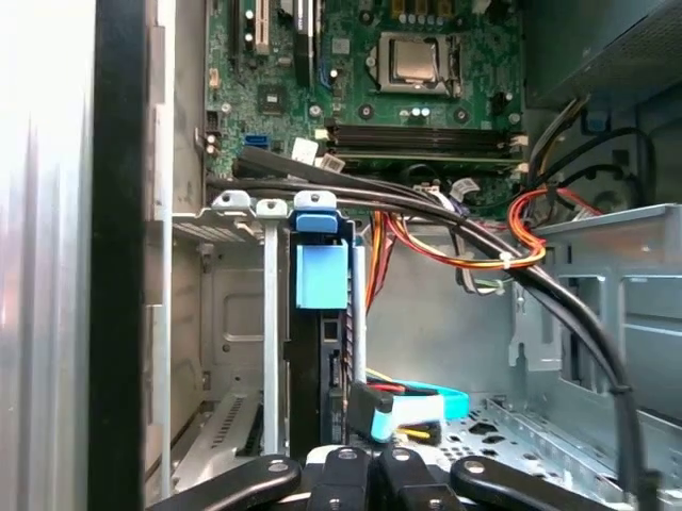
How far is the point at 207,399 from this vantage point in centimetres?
31.4

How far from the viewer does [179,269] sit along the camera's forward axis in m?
0.262

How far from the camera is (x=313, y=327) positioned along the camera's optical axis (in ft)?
0.579

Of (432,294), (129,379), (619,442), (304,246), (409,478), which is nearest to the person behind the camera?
(409,478)

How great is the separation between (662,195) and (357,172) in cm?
23.7

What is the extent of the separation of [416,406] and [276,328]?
6.4 centimetres

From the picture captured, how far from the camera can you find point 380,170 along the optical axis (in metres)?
0.301

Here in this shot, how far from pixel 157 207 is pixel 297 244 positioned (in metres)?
0.056

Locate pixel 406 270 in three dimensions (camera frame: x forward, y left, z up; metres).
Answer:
(0.337, -0.052, -0.008)

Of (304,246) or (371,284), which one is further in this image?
(371,284)

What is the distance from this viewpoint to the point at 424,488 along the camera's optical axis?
95mm

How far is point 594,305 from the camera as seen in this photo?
0.253 meters

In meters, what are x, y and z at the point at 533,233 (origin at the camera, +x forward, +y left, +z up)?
(0.306, -0.140, 0.020)

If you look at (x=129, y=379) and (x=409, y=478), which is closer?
(x=409, y=478)

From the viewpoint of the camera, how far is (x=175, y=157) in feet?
0.777

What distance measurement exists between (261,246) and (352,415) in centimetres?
18.7

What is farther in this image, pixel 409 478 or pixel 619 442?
pixel 619 442

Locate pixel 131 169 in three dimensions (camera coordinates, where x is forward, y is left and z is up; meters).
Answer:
(0.151, 0.076, 0.033)

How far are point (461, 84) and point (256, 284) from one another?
0.731 feet

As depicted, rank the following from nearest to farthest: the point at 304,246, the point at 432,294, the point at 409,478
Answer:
the point at 409,478
the point at 304,246
the point at 432,294

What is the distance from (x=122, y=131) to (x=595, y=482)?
0.259m

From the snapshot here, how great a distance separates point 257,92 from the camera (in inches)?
12.29

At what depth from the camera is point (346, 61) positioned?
12.61 inches
